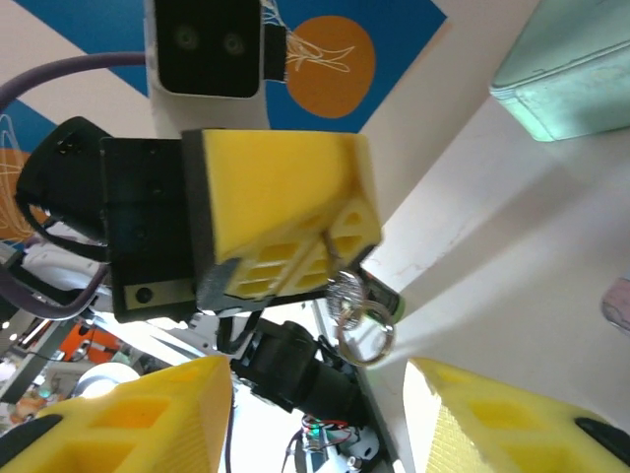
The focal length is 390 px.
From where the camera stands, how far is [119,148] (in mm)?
135

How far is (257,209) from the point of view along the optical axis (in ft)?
0.291

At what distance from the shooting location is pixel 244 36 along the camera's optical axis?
6.11 inches

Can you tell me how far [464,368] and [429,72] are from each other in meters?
0.518

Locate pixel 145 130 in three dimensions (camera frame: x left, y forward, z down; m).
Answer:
(0.286, 0.655, -0.180)

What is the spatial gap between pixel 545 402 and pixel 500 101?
45.2 centimetres

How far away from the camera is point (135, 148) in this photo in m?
0.137

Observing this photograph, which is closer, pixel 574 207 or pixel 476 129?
pixel 574 207

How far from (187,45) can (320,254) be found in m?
0.102

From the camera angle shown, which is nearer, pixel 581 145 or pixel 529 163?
pixel 581 145

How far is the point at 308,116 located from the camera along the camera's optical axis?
0.675m

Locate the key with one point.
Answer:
[345,290]

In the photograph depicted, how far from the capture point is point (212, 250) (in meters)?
0.095

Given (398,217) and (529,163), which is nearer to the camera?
(529,163)

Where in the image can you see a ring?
(366, 334)

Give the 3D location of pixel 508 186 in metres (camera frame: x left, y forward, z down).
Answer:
(-0.237, 0.467, -0.060)

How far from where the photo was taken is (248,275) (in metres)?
0.104

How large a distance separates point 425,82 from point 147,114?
483mm

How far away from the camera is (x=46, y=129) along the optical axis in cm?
63.9
